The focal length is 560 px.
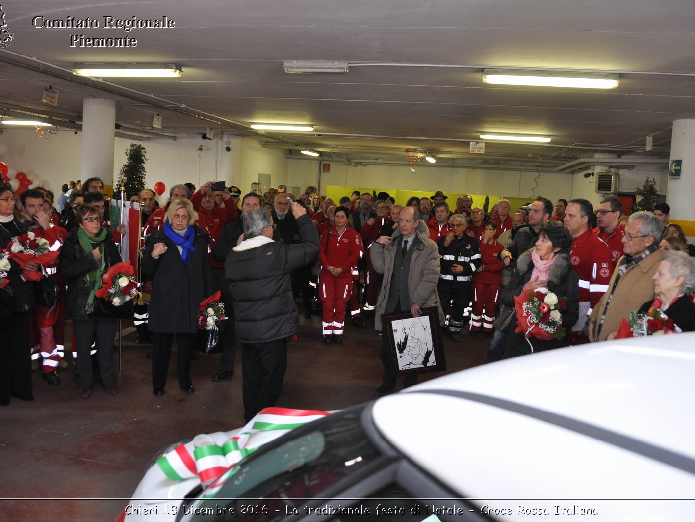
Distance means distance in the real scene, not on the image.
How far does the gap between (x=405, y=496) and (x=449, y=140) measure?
14.0 metres

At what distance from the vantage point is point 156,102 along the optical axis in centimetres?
1171

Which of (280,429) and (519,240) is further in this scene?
(519,240)

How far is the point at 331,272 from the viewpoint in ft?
25.4

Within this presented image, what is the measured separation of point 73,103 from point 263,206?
825 cm

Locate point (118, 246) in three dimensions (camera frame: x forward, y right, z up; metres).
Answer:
(5.95, -2.42, 0.16)

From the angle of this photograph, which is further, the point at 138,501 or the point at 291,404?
the point at 291,404

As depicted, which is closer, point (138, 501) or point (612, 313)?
point (138, 501)

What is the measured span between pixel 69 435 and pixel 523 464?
4088mm

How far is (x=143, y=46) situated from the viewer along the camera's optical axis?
695 cm

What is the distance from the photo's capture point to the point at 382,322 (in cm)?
538

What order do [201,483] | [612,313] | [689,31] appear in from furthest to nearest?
[689,31] > [612,313] > [201,483]

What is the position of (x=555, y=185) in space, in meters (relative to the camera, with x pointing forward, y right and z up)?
(20.96, 7.93, 2.85)

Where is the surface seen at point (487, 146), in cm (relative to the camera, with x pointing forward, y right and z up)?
(1575, 398, 325)

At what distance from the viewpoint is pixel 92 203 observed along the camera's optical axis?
527cm

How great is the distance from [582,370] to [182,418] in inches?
156

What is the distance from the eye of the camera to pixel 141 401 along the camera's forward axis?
5.06 m

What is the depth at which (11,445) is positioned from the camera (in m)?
4.08

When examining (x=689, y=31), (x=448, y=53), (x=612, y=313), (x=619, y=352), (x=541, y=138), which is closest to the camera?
(x=619, y=352)

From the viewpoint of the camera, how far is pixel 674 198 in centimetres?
939

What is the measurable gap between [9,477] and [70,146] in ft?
64.0

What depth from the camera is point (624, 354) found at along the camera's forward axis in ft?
5.18

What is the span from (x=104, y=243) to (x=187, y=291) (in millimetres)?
927
